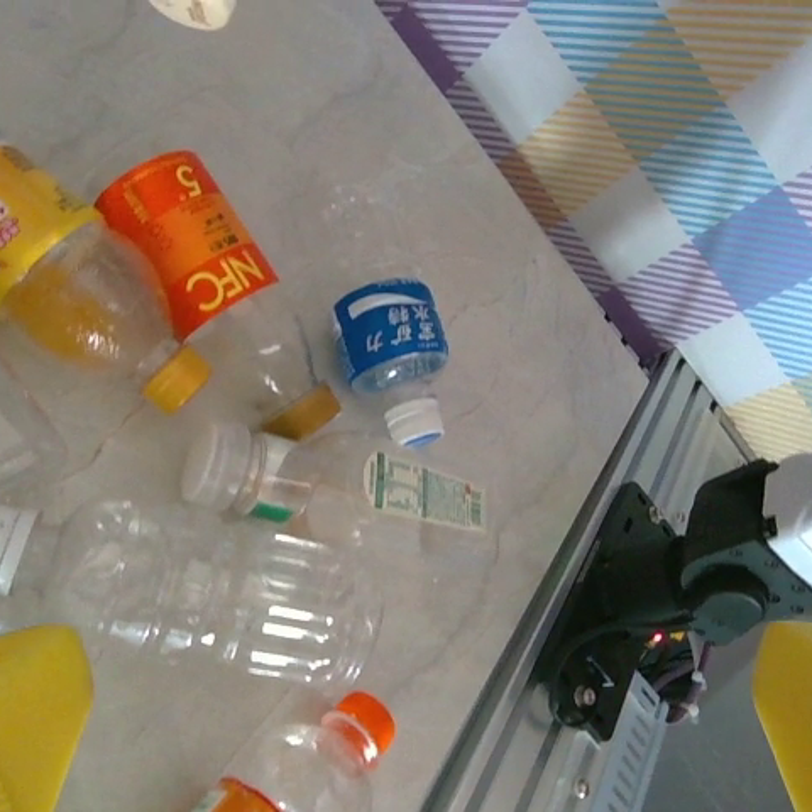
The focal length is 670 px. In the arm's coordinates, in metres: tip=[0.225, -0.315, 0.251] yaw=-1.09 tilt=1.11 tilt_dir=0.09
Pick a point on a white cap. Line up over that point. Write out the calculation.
White cap: pixel (415, 423)
Spot straight below the gripper: (52, 740)
Error right in the image: about 0.138 m
Error up in the image: about 0.161 m
Image right, in the arm's axes = (cos(yaw), sin(yaw)) = (cos(-1.09), sin(-1.09)) = (0.462, -0.887)
Image up, in the arm's axes = (-sin(yaw), cos(yaw)) = (0.887, 0.462)
Move = error right * image right + error up * image up = 0.138 * (0.462, -0.887) + 0.161 * (0.887, 0.462) = (0.207, -0.048) m
New position = tip + move = (0.225, -0.315) + (0.207, -0.048) = (0.432, -0.363) m
Length of the move = sqrt(0.207^2 + (-0.048)^2) = 0.212 m
Lined up already (within 0.02 m)? 0.212 >= 0.02, so no
